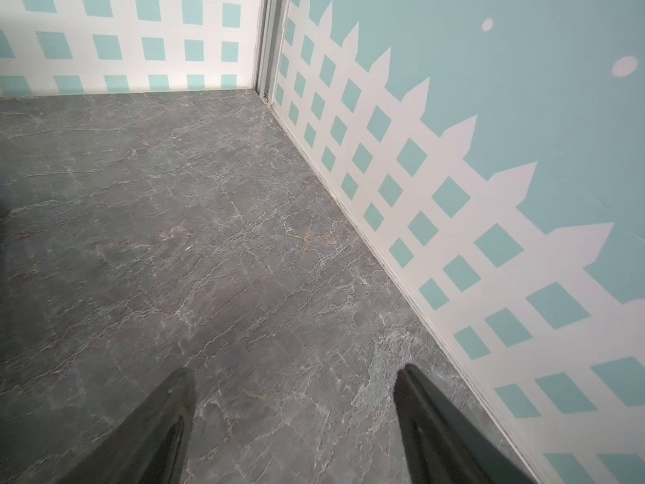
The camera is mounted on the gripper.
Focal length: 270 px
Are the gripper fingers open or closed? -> Open
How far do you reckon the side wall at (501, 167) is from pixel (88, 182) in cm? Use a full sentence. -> The direct distance between the side wall at (501, 167) and pixel (88, 182) works out to 41.5 cm.
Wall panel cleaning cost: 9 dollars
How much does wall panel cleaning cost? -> Wall panel cleaning costs 9 dollars.
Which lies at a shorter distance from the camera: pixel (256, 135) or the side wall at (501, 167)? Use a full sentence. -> Comparing pixel (256, 135) with the side wall at (501, 167), the nearer to the camera is the side wall at (501, 167).
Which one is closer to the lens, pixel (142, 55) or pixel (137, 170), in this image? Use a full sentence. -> Checking pixel (142, 55) against pixel (137, 170), the one with less depth is pixel (137, 170).
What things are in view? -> Grey floor, patterned walls, metal corner strip, dark gripper fingers
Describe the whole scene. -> A gripper with two dark fingers is above a grey, marble-look floor with nothing lying on it. Teal and white walls with a printed fence pattern meet at a corner with a metal strip.
